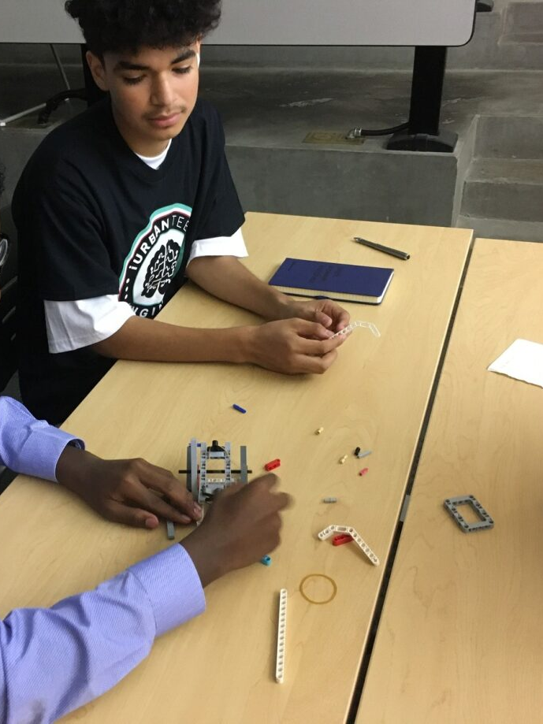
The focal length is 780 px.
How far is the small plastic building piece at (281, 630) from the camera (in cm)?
85.1
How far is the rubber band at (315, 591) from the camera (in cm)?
91.7
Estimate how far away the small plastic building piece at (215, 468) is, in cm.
109.2
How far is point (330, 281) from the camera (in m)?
1.60
